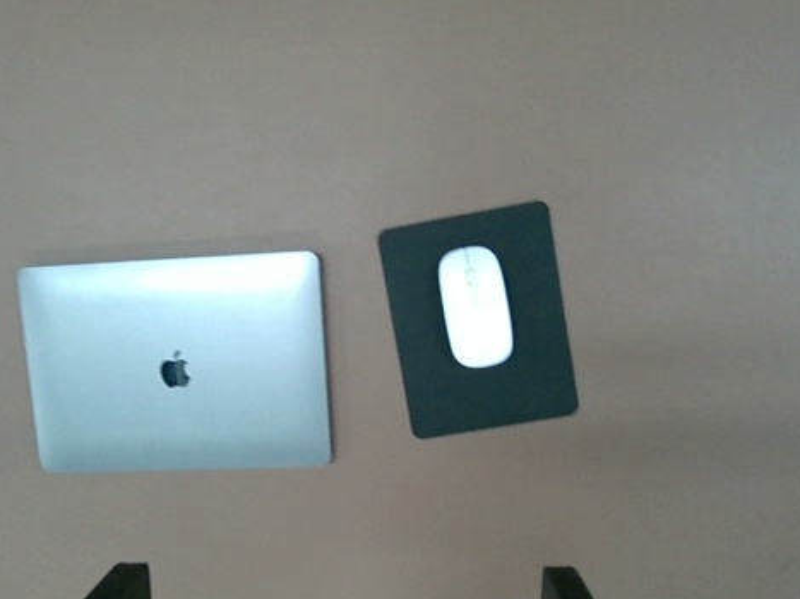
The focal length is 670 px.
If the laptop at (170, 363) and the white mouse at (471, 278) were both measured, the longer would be the laptop.
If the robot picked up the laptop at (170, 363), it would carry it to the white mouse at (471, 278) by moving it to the right in the frame.
